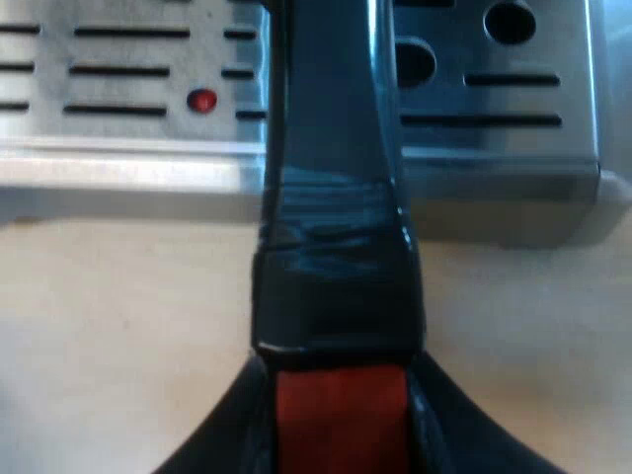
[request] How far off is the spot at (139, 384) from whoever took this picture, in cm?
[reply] It's about 25.6 centimetres away.
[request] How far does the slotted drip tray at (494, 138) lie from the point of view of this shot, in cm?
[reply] About 21.6 centimetres.
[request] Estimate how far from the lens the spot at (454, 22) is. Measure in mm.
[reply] Roughly 226 millimetres from the viewpoint.
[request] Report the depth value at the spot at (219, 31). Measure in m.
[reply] Its depth is about 0.227 metres.
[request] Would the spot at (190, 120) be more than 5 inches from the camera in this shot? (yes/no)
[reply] Yes.
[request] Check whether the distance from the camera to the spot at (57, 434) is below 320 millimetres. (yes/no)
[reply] Yes.
